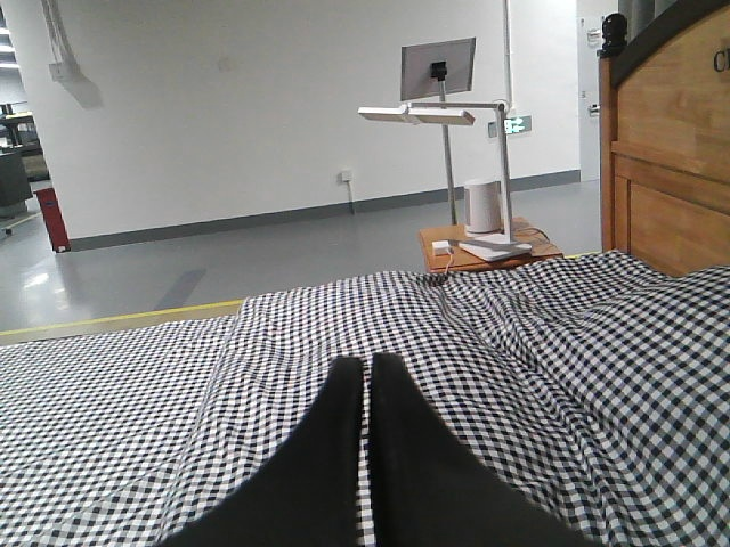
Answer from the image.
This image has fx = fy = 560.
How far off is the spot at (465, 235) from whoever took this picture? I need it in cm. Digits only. 191.0
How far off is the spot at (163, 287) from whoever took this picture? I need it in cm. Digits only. 347.5
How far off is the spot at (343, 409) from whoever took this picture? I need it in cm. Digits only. 9.2
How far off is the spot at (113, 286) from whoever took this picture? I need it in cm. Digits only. 364.9
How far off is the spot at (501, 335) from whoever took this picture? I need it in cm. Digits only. 110.6
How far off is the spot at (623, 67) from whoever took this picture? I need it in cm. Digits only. 126.2
